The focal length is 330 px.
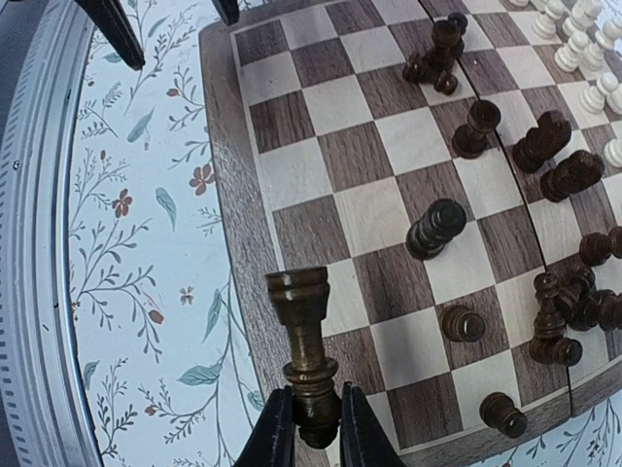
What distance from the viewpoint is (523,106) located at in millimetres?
145

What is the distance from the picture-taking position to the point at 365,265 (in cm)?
14.2

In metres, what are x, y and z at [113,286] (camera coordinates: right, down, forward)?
(-0.129, 0.036, 0.186)

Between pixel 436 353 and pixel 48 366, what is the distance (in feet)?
0.875

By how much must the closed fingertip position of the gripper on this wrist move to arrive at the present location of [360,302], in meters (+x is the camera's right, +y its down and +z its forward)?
(0.019, -0.022, 0.046)

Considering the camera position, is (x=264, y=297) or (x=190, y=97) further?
(x=190, y=97)

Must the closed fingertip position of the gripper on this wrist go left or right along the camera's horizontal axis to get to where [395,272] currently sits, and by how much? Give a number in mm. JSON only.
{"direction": "right", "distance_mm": 34}

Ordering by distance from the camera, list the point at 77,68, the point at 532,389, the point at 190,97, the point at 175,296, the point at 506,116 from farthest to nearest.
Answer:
1. the point at 77,68
2. the point at 190,97
3. the point at 175,296
4. the point at 506,116
5. the point at 532,389

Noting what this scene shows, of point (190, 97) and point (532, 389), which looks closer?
point (532, 389)

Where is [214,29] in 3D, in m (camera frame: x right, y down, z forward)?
(-0.065, -0.133, 0.185)

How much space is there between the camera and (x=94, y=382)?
176mm

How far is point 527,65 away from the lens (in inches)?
5.87

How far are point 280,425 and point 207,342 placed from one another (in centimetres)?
11.4

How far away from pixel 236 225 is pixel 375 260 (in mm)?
67

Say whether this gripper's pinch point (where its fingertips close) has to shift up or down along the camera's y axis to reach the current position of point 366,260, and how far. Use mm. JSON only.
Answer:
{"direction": "up", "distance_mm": 40}

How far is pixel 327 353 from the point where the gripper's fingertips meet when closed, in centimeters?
4.5

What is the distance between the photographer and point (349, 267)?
0.143 m

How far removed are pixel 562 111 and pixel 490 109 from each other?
0.246 ft

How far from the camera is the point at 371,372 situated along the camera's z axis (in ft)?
0.435

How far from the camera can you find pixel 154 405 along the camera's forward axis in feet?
0.549

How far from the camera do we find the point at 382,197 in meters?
0.147

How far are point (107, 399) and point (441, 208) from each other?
22.6 cm

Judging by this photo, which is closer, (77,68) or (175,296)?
(175,296)

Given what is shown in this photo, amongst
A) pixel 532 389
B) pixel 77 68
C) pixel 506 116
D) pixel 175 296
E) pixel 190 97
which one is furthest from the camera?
pixel 77 68

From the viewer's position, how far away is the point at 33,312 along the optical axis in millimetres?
193

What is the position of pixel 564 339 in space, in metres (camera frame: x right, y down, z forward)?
(0.102, 0.044, 0.103)

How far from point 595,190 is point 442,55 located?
0.354 feet
